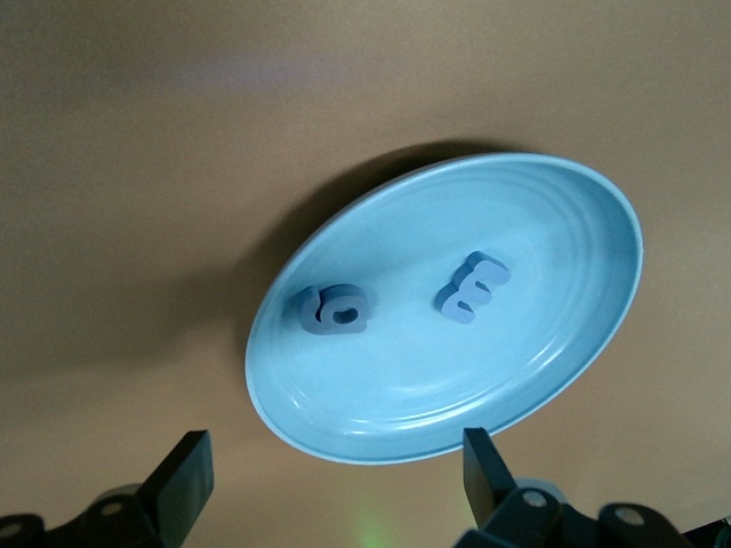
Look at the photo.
How far is the blue plate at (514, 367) from the end effector fingertips?
(a) 197 mm (b) 68 mm (c) 138 mm (d) 97 mm
Answer: c
